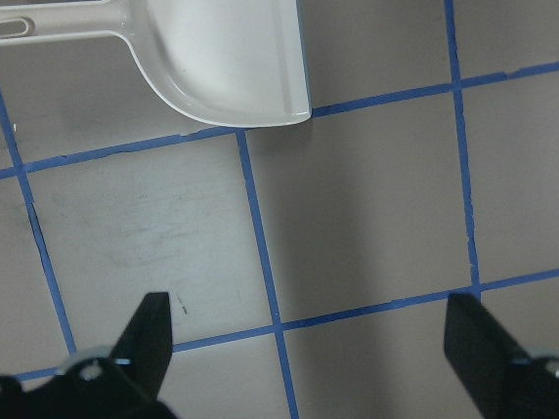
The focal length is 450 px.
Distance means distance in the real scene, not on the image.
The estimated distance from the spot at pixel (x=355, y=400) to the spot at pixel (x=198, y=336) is 19.8 cm.
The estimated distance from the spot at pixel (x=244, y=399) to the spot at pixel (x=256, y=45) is 39.6 cm.
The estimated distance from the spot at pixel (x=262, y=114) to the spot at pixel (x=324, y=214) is 13.1 cm.
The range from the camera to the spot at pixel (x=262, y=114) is 47.4 cm.
